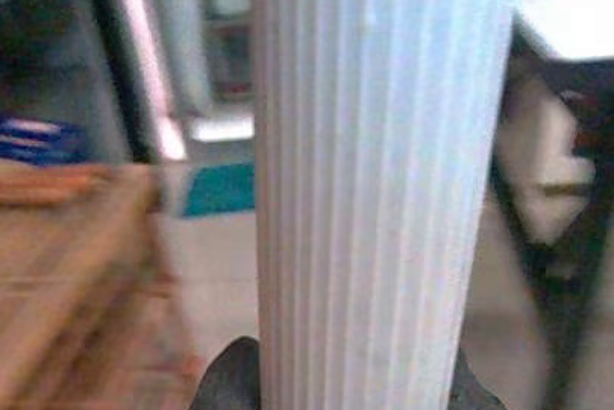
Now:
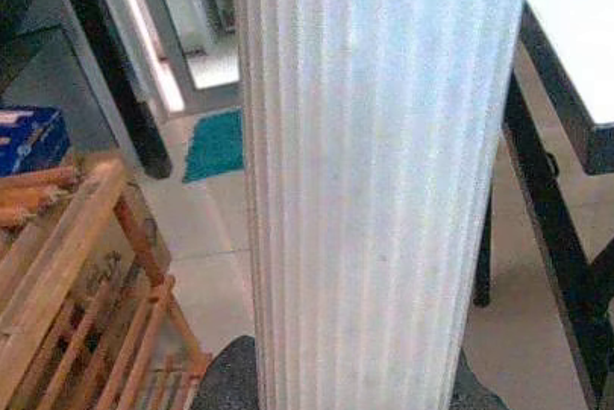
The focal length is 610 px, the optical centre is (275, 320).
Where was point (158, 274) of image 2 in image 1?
[165, 273]
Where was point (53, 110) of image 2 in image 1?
[86, 128]
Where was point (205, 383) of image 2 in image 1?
on the gripper
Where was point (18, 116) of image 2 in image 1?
[56, 127]
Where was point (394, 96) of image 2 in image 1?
moved
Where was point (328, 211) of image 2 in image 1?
moved
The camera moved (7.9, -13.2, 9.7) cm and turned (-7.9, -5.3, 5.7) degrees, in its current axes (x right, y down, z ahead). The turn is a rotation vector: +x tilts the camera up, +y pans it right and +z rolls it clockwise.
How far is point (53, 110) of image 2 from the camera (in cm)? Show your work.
Match in image 1: (86, 128)
Lens distortion: small
Corrected for the turn = (86, 128) rotated by (7.9, 5.3, -5.7) degrees = (115, 55)
Parallax in x = 115 - 53 = 62 px
Pixels from centre = 115 - 275 = -160 px
Depth = (focal length × move right - pixels from centre × move ahead) / parallax = (610 × 7.9 - (-160) × 9.7) / 62 = (4819 - (-1552)) / 62 = 6371 / 62 = 102.8 cm
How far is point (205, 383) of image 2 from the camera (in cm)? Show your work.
Match in image 1: it moves with the camera, so can't triangulate
Depth by eye ≈ 8.2 cm
